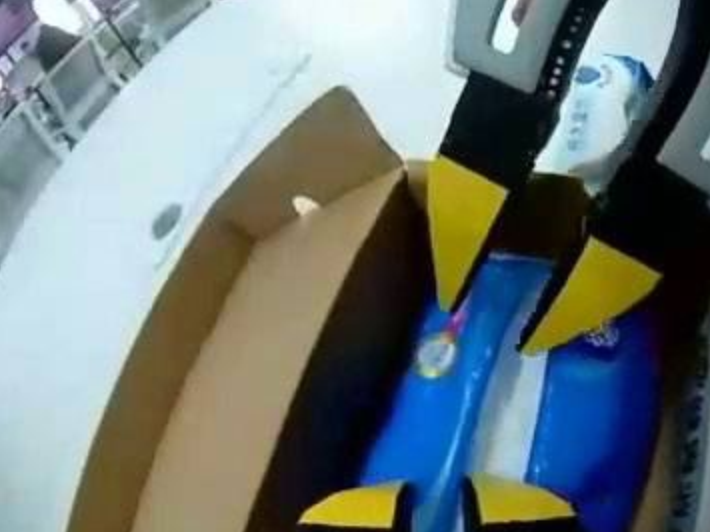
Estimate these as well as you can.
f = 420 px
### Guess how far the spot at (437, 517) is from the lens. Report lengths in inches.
4.2 in

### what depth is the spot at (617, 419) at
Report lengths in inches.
4.0 in

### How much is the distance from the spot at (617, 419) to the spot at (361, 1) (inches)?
22.6 in

